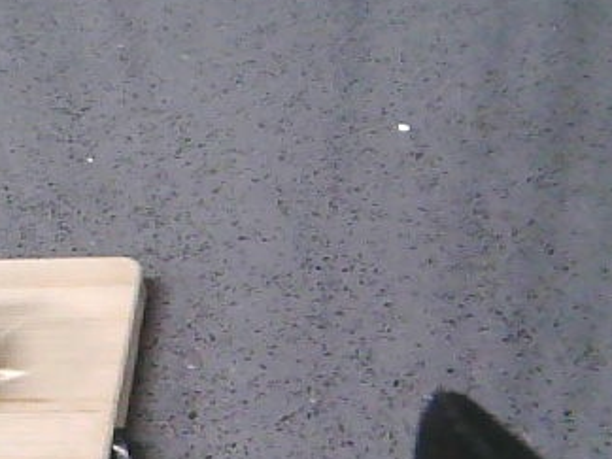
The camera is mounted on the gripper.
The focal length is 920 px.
I'm wondering how far the surface at (155, 441) is from the surface at (405, 191).
[A] 302 mm
[B] 1025 mm
[C] 164 mm
[D] 556 mm
C

What's the straight distance from the surface at (444, 431) over to the surface at (6, 420)?
[A] 114 mm
[B] 234 mm
B

In this picture, how far from the camera is the surface at (378, 378)?
[A] 121 mm
[B] 73 mm
[C] 202 mm
[D] 338 mm
D

As seen in the photo, which lies farther from the camera: the surface at (6, 420) or the surface at (444, 431)?
[A] the surface at (444, 431)
[B] the surface at (6, 420)
B

How far away does the surface at (356, 123) sit from the point where this was shot?
[A] 997 mm
[B] 458 mm
[C] 96 mm
[D] 210 mm
B

What's the depth of the surface at (155, 441) in this frame?
[A] 318 mm
[B] 648 mm
A

Tell me the distance from the camera to the surface at (70, 227).
[A] 197 mm
[B] 405 mm
[C] 836 mm
B

What is the distance between the camera and the surface at (405, 191)?
[A] 184 mm
[B] 277 mm
[C] 416 mm
C

